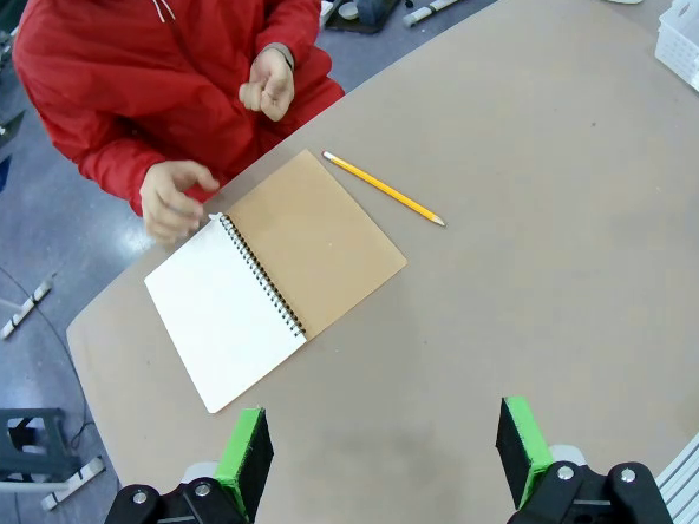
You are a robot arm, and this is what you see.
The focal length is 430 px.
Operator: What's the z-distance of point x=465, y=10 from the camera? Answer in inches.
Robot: About 68.3 in from the camera.
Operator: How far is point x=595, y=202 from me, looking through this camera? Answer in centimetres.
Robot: Looks like 42.2 cm.
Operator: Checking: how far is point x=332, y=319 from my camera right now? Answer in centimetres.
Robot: Approximately 45.7 cm.
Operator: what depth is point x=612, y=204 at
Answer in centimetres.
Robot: Roughly 41.6 cm from the viewpoint.
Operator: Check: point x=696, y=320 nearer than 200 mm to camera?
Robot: no
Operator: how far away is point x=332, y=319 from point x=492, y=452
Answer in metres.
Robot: I'd say 0.218 m.
